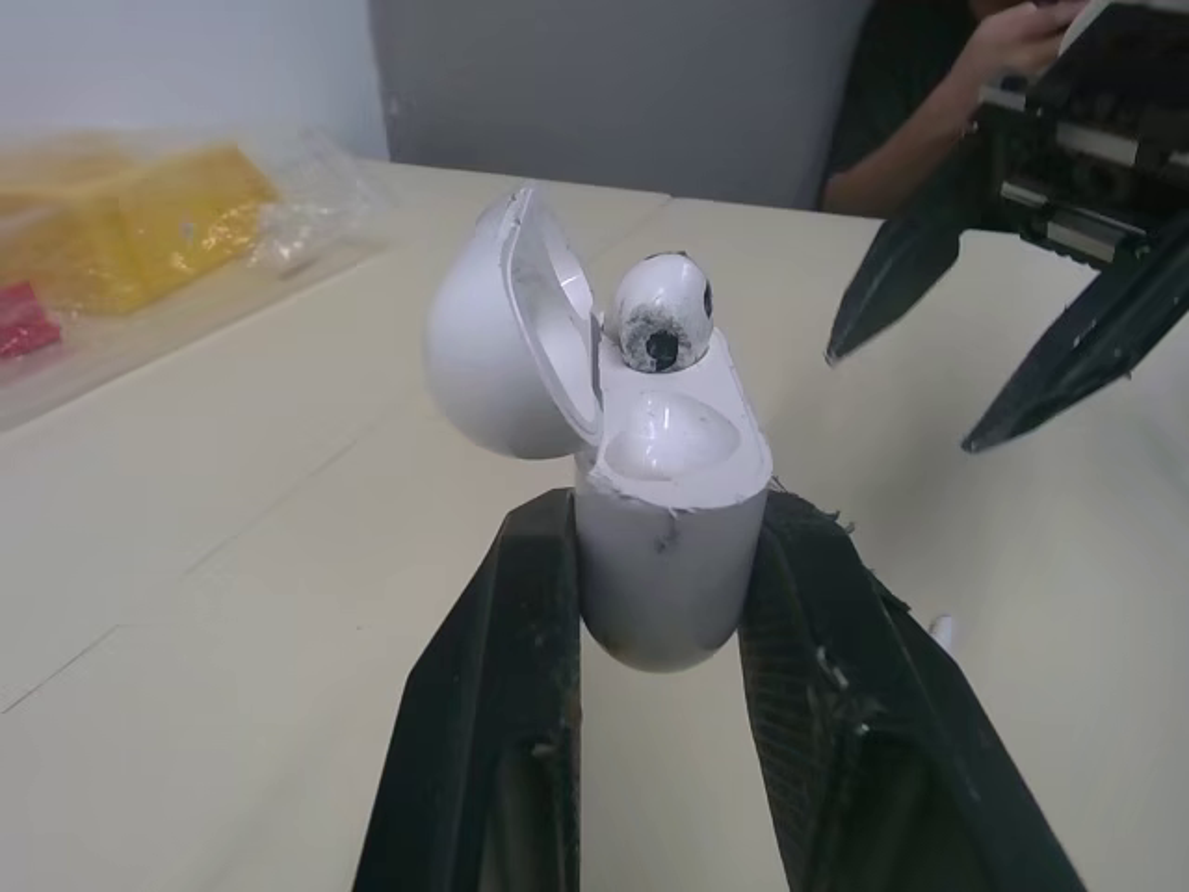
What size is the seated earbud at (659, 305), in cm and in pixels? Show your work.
Actual span ≈ 1.4 cm
Opposite edges: (659, 255), (659, 372)
Span in the image = 372 - 255 = 117 px
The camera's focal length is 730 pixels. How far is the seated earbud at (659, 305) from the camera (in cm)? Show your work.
Distance = focal length * actual span / span in the image = 730 * 1.4 / 117 = 8.7 cm
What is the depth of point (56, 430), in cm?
35.1
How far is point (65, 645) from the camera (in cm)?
23.4
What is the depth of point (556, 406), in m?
0.073
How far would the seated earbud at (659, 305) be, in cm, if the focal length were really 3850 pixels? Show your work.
Distance = focal length * actual span / span in the image = 3850 * 1.4 / 117 = 46.1 cm
